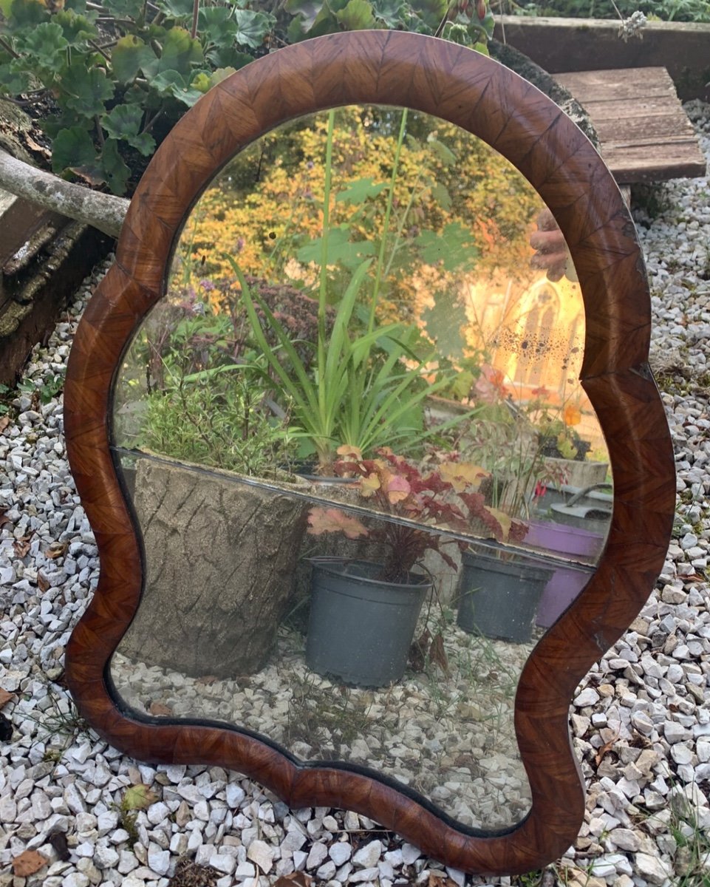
What distance separates the point at 496,319 from the camera in cm? Answer: approximately 86.0 centimetres
What is the Euclidean distance between the mahogany mirror frame at 604,385 and the mirror glass at 362,457 in cm? Answer: approximately 19.0 centimetres
What depth does the camera see the point at 334,480 at in cm? Answer: approximately 91.5 centimetres
How much is the distance from the point at 334,480 to the point at 496,319 in cm? Answer: approximately 17.3 centimetres
Find the distance between the mahogany mirror frame at 604,385 and the camera. Report lengths in cm. Answer: approximately 82.6 centimetres
Please compute the straight-line distance between the point at 499,511 and the point at 305,104. Report lengths in cm. Answer: approximately 32.0 centimetres
